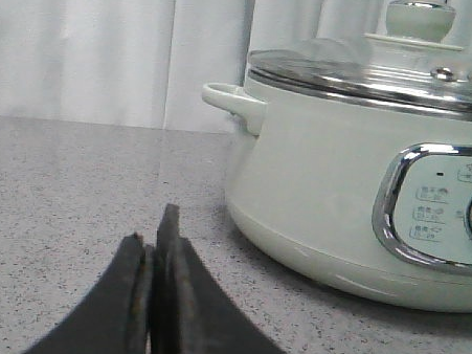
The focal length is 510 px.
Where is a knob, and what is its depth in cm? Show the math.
Position in the image: (420, 20)
Edges: (416, 40), (422, 1)
Span in the image = sqrt((422 - 416)^2 + (40 - 1)^2) = 39 px
Real span ≈ 2.7 cm
Distance from the camera = focal length * real span / span in the image = 510 * 2.7 / 39 = 35.3 cm
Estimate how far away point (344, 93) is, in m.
0.308
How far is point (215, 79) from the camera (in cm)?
77.3
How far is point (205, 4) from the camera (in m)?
0.737
